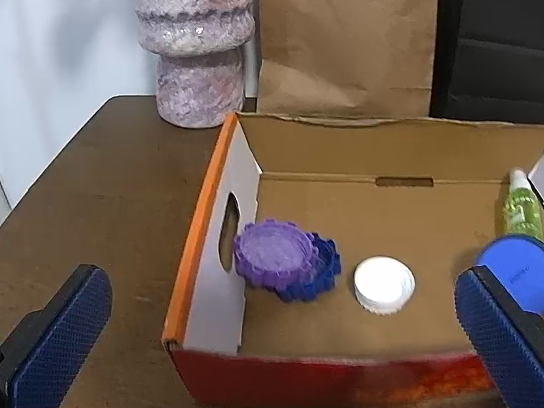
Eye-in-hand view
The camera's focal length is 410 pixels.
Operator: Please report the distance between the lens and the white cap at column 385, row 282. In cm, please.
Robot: ~25.6cm
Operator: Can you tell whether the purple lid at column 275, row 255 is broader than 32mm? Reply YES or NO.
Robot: YES
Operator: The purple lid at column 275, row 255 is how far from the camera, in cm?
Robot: ~25.1cm
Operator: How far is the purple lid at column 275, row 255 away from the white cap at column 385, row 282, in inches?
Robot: ~3.0in
